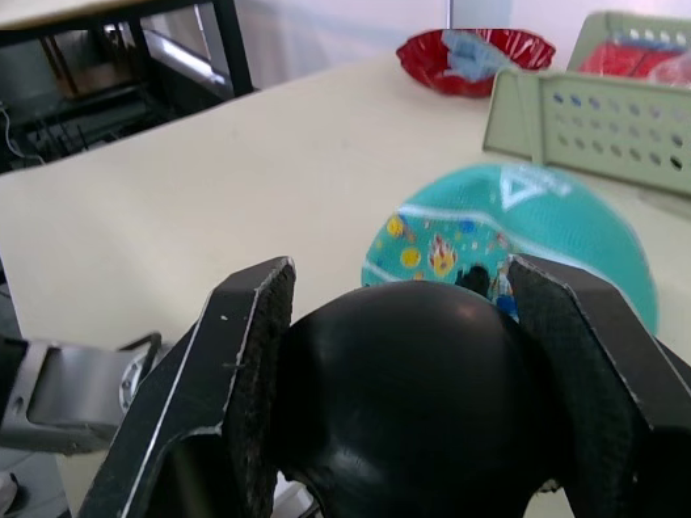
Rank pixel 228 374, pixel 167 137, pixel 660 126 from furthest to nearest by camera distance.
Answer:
pixel 167 137 → pixel 660 126 → pixel 228 374

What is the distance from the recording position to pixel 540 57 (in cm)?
72.6

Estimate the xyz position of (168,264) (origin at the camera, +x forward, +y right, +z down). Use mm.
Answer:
(514, -178, 5)

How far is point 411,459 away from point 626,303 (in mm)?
36

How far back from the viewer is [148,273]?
507 millimetres

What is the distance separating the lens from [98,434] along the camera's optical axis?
297mm

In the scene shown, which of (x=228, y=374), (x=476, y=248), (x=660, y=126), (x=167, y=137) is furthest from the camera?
(x=167, y=137)

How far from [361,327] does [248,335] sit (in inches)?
0.72

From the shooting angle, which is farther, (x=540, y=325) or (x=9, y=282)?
(x=9, y=282)

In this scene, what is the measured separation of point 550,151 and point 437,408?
1.750 ft

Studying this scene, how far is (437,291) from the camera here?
0.282 feet

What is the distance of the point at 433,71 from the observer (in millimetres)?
758

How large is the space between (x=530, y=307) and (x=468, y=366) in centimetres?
2.1

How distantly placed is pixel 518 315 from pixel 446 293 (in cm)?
1.5

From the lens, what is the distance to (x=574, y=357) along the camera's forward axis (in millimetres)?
69

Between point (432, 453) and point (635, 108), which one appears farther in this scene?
point (635, 108)

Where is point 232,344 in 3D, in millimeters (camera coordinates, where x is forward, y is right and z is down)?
(66, -14, 11)

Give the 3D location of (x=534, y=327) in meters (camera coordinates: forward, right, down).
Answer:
(0.084, 0.031, 0.011)

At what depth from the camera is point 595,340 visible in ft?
0.209

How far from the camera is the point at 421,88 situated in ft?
2.507

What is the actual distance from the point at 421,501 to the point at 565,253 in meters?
0.229

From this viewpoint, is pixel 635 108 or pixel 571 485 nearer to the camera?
pixel 571 485

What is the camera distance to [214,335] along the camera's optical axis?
0.068 meters
